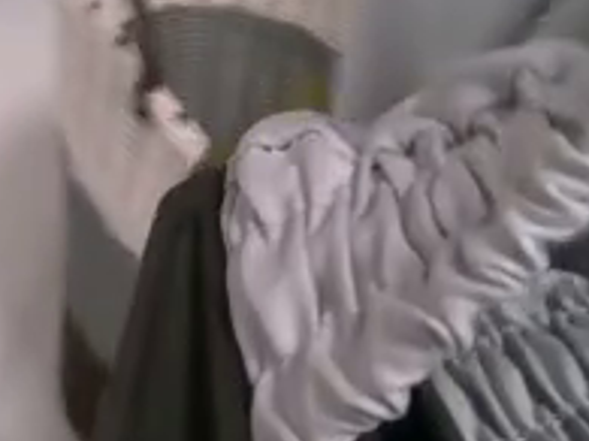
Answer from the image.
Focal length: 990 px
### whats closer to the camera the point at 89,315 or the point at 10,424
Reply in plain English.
The point at 89,315, by the look of it.

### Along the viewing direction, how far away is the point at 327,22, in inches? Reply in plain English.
The camera is 36.5 inches from the point at 327,22.

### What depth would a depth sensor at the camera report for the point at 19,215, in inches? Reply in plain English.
The point at 19,215 sits about 43.7 inches away.

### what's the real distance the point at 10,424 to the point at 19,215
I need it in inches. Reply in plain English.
Roughly 11.1 inches.

